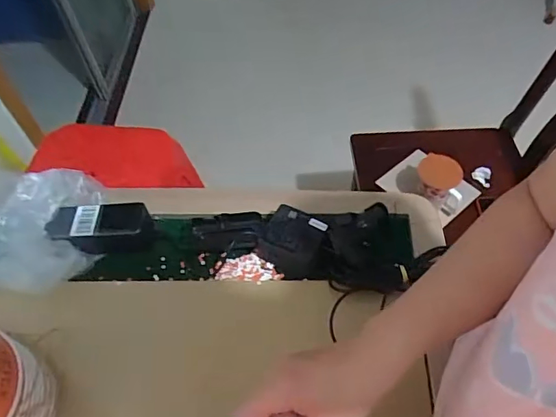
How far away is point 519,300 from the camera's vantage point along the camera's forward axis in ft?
1.013

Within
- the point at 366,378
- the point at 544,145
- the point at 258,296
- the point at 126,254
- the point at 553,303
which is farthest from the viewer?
the point at 544,145

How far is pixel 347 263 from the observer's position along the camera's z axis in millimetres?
609

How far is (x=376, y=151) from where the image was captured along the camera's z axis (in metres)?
1.163

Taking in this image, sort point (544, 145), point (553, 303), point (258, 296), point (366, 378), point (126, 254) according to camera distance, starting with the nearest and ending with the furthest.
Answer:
point (553, 303)
point (366, 378)
point (258, 296)
point (126, 254)
point (544, 145)

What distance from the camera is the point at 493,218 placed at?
39.8 cm

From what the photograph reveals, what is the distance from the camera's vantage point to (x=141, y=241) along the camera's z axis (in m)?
0.685

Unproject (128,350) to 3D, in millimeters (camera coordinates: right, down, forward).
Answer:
(-182, 174, 592)

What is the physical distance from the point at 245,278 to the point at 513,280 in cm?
37.0

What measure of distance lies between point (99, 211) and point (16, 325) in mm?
172

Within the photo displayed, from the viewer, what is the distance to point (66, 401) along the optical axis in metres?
0.567

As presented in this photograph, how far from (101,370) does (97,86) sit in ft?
6.583

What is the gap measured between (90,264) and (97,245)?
0.086 ft

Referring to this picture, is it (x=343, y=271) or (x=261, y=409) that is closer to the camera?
(x=261, y=409)

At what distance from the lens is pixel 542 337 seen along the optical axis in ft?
0.877

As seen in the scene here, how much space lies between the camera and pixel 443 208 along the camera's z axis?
1.046 m

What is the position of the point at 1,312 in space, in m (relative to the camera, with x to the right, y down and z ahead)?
(-0.330, 0.125, 0.590)

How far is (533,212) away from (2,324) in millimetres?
595

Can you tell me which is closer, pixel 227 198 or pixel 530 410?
pixel 530 410

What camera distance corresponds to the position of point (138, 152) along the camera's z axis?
3.628ft

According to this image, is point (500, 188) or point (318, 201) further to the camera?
point (500, 188)

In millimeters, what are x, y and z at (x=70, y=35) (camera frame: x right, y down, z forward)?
(-945, -792, 2224)

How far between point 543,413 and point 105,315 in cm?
50.9
